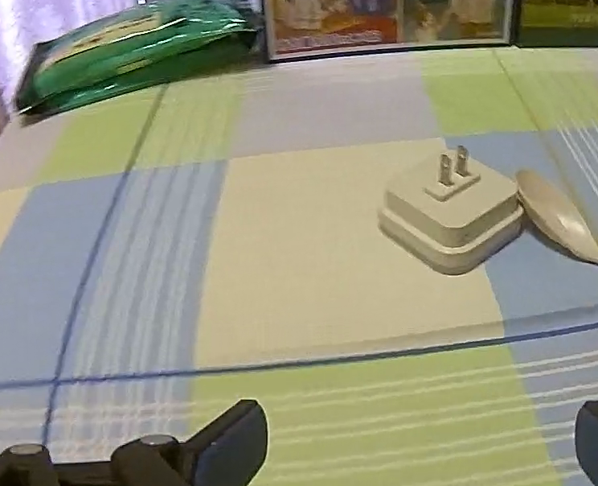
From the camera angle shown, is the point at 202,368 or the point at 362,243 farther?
the point at 362,243

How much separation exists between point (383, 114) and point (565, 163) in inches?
5.33

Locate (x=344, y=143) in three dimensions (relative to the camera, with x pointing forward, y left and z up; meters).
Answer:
(0.401, -0.030, 0.067)

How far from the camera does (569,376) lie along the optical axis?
24.2 centimetres

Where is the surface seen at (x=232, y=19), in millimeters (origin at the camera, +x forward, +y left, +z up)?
(483, 62, 187)

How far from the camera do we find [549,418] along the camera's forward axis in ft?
0.75

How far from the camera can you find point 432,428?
234mm

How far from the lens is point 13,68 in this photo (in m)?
1.39

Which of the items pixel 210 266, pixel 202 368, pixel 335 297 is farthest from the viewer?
pixel 210 266

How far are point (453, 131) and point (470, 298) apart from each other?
158mm

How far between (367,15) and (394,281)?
281mm

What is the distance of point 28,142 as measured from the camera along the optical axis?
0.46 meters

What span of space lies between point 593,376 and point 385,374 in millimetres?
94

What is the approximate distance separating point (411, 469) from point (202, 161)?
25.6cm

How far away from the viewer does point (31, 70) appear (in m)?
0.50

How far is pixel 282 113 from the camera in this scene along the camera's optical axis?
17.40 inches

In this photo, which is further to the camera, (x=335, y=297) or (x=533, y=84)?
(x=533, y=84)

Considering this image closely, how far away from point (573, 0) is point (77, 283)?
1.517 ft

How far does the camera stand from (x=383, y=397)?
0.25 m

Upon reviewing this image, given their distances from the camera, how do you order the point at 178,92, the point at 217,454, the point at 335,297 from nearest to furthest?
1. the point at 217,454
2. the point at 335,297
3. the point at 178,92

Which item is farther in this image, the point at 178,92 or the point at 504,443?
the point at 178,92

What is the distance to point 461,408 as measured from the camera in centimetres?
24.0

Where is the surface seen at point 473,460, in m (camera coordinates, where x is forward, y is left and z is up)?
(0.220, -0.067, -0.087)
